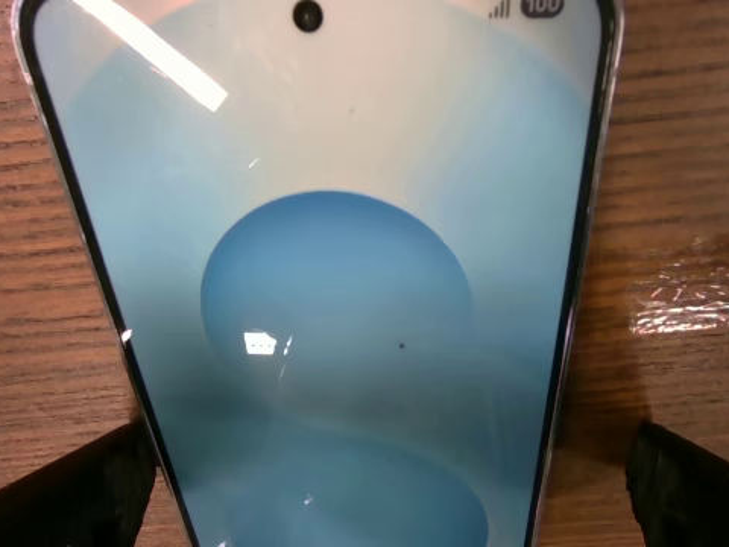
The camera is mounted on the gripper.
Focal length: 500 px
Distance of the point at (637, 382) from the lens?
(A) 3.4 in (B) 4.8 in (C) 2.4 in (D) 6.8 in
A
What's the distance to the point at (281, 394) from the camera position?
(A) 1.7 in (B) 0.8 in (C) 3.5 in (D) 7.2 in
C
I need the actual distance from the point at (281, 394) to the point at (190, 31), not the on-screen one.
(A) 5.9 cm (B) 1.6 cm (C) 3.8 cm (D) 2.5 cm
A
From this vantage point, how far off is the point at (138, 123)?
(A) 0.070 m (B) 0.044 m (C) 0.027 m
A
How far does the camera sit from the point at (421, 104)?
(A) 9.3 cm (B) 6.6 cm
B
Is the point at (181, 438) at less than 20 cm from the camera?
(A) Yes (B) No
A
